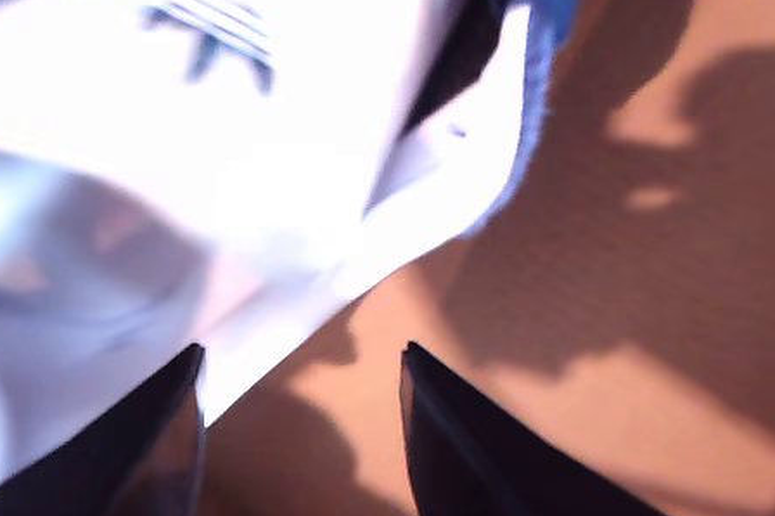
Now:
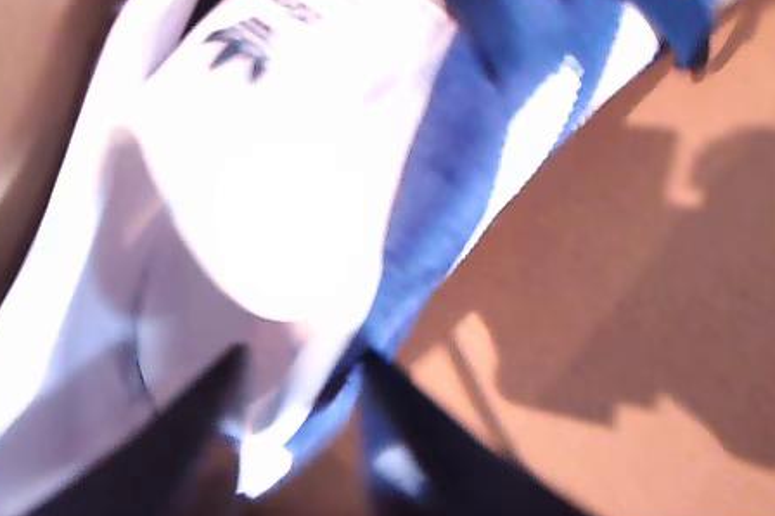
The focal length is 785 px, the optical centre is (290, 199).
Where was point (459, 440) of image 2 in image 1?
on the gripper
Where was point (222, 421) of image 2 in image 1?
on the gripper
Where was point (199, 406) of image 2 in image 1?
on the gripper
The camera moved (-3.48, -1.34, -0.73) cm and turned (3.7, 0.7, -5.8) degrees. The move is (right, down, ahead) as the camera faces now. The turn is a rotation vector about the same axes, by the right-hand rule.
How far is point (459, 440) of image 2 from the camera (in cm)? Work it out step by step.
Same point in image 1: it moves with the camera, so can't triangulate
Depth by eye ≈ 9.6 cm
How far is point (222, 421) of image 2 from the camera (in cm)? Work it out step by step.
Same point in image 1: it moves with the camera, so can't triangulate
Depth by eye ≈ 10.3 cm
